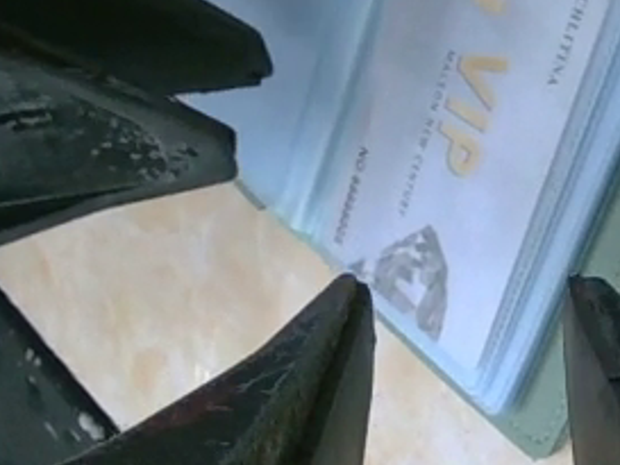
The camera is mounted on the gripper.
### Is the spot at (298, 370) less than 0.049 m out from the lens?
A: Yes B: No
B: No

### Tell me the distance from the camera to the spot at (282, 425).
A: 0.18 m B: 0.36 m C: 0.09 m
C: 0.09 m

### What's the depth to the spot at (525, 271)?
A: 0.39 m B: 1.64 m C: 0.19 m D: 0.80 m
C: 0.19 m

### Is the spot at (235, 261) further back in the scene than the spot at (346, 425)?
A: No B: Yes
B: Yes

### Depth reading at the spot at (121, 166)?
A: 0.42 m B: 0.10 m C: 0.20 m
C: 0.20 m

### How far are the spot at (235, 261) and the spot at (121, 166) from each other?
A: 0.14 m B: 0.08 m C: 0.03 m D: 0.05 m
B: 0.08 m

